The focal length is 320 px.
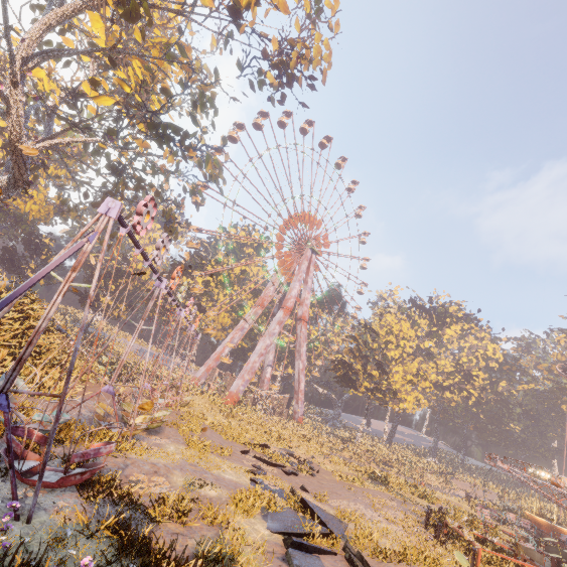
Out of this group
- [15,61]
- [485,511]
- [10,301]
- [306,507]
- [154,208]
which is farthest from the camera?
[15,61]

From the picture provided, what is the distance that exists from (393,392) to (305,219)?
1166 inches

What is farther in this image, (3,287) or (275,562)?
(3,287)

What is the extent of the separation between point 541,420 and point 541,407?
13424 mm

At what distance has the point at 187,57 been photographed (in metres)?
18.5

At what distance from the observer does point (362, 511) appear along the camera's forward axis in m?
13.6

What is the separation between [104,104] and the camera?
16995 mm

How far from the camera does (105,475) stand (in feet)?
27.1

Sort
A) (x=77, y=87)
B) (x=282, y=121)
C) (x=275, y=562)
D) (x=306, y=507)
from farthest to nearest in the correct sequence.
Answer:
(x=282, y=121) > (x=77, y=87) > (x=306, y=507) > (x=275, y=562)

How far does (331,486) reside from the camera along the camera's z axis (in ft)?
55.0

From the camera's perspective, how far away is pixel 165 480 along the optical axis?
10.2 metres

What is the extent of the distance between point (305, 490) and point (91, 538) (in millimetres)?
10859

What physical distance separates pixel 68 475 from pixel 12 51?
19113 mm

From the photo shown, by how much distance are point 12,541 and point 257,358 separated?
37.7m

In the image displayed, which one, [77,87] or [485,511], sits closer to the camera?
[485,511]

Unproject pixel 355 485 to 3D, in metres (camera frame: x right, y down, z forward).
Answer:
(4.50, 12.80, 19.95)

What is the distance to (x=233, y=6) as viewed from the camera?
17.1 meters

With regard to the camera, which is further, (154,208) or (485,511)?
(485,511)

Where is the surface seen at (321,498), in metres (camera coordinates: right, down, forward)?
(1.73, 9.72, 14.27)

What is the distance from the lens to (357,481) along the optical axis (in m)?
20.4

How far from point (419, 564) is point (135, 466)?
9.15 m

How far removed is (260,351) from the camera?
42.7 meters

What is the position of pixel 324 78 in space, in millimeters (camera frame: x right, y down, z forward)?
(2127, -10576, 17020)
